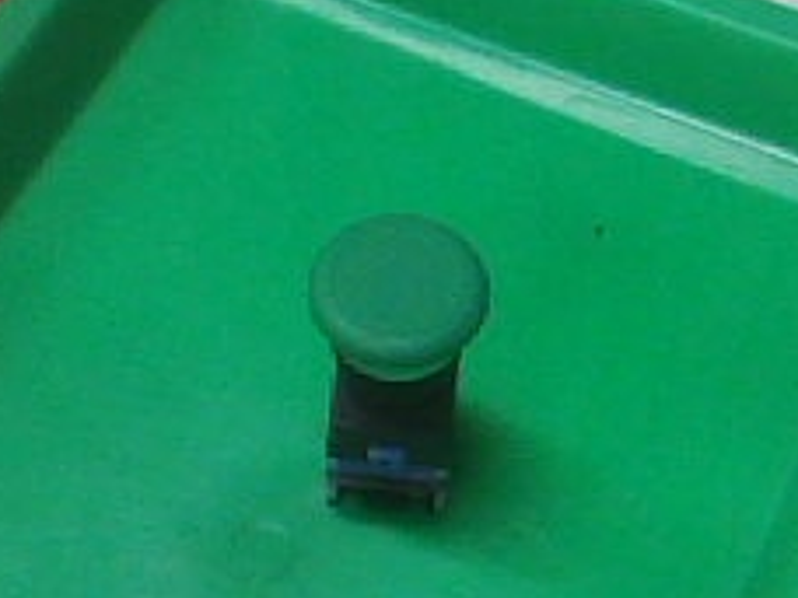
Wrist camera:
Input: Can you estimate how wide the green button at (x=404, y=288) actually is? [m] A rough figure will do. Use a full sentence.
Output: The width of the green button at (x=404, y=288) is 0.04 m.
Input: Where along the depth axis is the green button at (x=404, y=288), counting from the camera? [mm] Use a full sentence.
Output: Seen from the camera, the green button at (x=404, y=288) lies at a depth of 359 mm.
